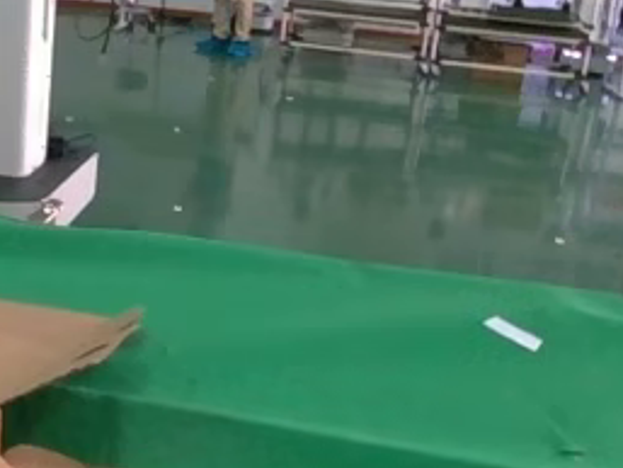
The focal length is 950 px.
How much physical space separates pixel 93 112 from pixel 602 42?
3.320 metres

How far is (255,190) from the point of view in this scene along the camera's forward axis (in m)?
3.620

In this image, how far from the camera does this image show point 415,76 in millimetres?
5944

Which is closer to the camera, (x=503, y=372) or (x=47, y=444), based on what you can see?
(x=47, y=444)

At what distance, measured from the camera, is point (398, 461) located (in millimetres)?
511

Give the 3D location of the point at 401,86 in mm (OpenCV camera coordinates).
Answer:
(506, -865, 5650)

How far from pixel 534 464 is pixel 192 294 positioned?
0.908ft

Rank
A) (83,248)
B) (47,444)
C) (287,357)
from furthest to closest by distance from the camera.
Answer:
(83,248) → (287,357) → (47,444)

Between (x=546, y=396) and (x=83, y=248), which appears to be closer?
(x=546, y=396)

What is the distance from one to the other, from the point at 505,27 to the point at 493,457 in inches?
229.90

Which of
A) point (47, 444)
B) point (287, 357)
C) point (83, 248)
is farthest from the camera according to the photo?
point (83, 248)

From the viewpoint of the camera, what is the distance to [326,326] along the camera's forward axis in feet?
2.221

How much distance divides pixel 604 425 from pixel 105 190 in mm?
2965

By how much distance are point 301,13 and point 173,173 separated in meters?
2.759

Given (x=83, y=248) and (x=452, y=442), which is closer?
(x=452, y=442)

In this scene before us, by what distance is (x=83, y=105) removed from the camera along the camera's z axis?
4472 millimetres

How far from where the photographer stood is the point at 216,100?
4861 millimetres

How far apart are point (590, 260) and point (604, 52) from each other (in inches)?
123.59

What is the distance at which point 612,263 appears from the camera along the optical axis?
11.086ft

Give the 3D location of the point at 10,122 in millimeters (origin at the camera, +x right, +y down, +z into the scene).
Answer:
(-821, -305, 2509)

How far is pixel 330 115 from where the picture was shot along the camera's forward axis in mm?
4853

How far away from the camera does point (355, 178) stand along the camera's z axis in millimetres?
3921

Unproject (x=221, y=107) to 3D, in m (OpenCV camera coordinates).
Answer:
(-0.450, -0.629, 4.713)
